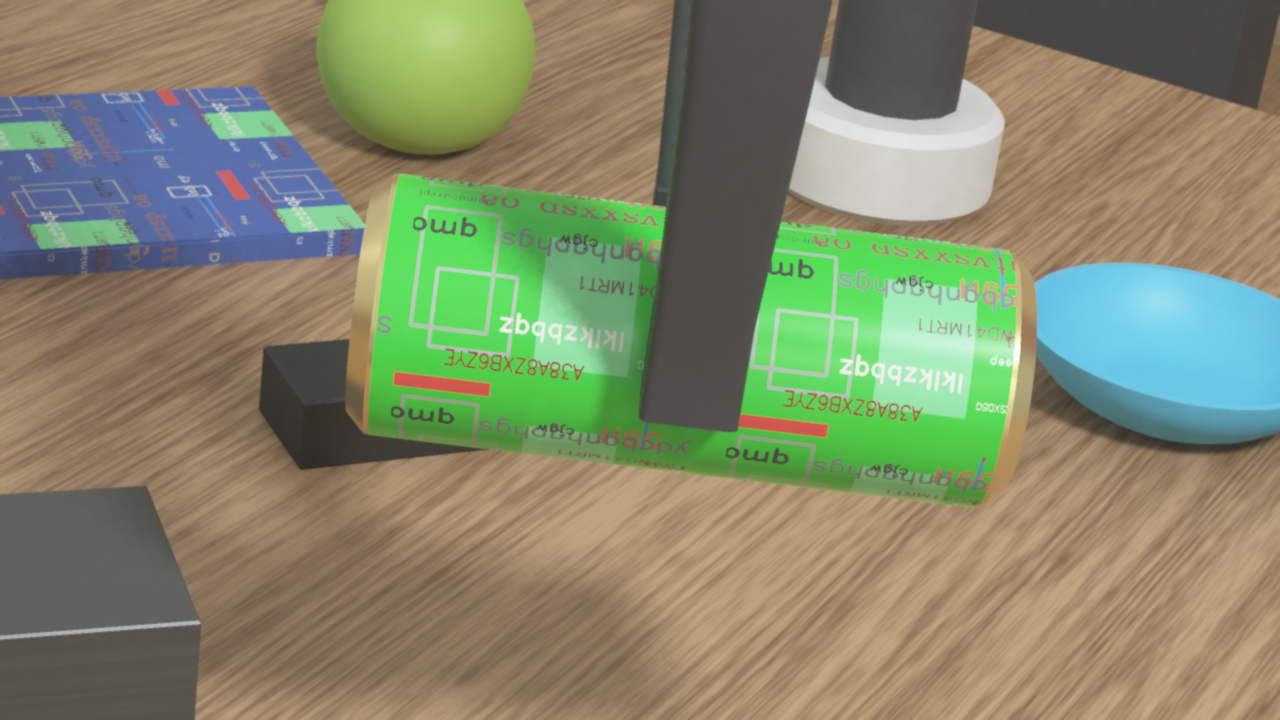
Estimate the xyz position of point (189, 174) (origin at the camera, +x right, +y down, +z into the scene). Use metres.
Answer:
(-0.150, -0.062, 0.971)

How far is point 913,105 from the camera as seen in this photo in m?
1.026

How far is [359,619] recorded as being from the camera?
754mm

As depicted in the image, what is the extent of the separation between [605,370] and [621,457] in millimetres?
24

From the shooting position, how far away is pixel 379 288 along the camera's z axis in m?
0.563

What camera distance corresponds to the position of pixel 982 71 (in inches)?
46.73

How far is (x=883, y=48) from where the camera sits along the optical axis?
101.9 cm

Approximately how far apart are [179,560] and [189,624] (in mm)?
140

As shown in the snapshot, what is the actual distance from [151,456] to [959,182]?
13.39 inches

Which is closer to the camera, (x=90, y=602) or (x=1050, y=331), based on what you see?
(x=90, y=602)

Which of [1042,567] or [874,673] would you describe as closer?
[874,673]

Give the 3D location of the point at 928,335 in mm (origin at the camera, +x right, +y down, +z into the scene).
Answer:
(56, -5, 568)

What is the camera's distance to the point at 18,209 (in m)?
0.930

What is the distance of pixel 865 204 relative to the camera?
102.5cm

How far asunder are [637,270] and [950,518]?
29.7cm

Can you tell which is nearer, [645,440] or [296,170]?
[645,440]

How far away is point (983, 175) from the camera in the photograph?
3.406 ft
